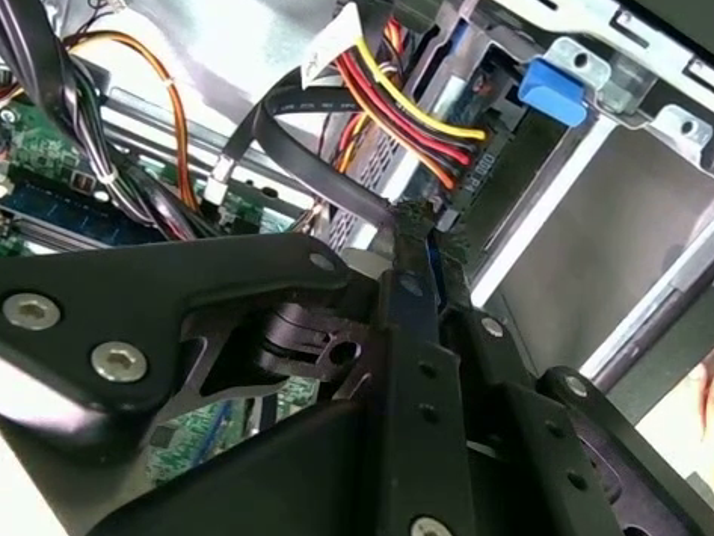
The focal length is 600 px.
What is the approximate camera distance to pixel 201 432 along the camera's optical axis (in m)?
0.39

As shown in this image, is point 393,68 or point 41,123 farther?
point 41,123

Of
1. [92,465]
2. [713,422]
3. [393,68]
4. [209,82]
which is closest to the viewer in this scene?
[92,465]

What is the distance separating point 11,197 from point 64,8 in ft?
0.33

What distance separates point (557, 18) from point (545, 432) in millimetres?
89

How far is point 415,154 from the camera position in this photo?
16.0cm

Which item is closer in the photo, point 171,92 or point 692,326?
point 692,326

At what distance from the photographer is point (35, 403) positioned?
6.5 centimetres

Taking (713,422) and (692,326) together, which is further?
(713,422)

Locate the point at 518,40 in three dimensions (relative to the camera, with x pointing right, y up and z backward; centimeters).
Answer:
(3.9, 5.5, -14.6)

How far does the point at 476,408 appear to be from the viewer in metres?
0.10

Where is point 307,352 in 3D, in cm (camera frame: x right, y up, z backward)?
(-0.9, -1.6, -11.0)

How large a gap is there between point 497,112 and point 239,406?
0.25 metres

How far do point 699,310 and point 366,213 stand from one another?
0.10m

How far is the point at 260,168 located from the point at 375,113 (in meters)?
0.16

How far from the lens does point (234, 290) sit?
9.3cm

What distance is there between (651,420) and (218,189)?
14.32 inches

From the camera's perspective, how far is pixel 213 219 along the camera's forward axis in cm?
26.8

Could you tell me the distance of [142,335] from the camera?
0.248ft

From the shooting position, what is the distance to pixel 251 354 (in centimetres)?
10.7

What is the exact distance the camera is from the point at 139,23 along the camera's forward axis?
28.1 centimetres

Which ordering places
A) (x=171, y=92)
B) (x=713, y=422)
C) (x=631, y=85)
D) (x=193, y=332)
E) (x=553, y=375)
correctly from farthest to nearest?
1. (x=713, y=422)
2. (x=171, y=92)
3. (x=631, y=85)
4. (x=553, y=375)
5. (x=193, y=332)

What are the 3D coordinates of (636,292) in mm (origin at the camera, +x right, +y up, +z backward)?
(96, -8, -203)
